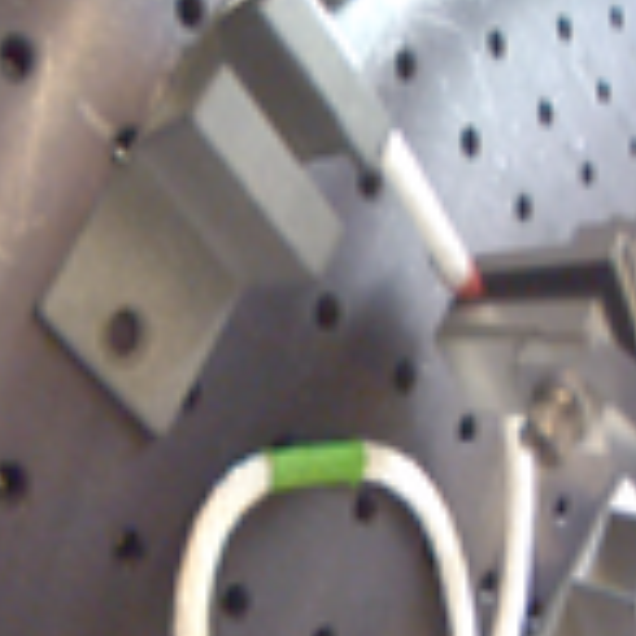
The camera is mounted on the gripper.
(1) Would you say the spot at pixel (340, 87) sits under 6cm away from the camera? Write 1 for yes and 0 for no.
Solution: 0
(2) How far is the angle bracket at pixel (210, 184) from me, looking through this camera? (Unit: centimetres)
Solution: 10.6cm.
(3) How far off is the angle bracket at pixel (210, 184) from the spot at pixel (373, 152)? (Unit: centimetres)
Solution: 2.8cm.
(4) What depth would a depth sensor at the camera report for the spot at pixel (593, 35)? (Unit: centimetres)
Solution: 20.1cm.
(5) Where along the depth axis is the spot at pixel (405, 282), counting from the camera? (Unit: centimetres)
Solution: 15.6cm.
